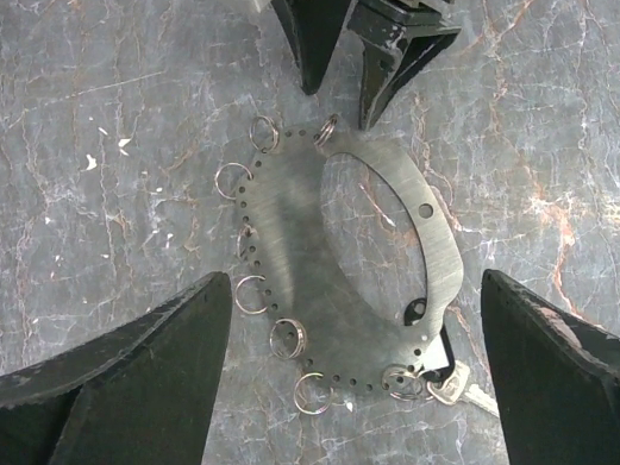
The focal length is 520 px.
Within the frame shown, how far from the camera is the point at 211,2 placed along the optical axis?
0.356 metres

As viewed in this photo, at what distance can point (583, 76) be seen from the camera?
0.304 meters

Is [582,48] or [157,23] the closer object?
[582,48]

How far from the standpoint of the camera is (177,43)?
35.5cm

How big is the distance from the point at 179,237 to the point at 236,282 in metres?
0.047

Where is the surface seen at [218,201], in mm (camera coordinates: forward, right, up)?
(332, -57, 20)

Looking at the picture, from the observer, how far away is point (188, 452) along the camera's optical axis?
0.117m

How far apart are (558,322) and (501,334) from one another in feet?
0.087

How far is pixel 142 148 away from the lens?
34.7 cm

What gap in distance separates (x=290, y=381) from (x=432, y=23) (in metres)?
0.211

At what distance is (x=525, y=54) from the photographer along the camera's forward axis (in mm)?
312

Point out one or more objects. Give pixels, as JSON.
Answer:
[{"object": "keyring", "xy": [282, 230]}]

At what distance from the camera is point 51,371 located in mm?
85

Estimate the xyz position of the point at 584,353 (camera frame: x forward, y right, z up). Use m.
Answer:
(0.083, 0.046, -0.020)

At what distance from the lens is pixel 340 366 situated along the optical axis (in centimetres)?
30.2

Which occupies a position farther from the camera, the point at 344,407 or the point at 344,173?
the point at 344,173

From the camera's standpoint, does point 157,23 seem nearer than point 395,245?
No

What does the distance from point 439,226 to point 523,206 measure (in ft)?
0.169
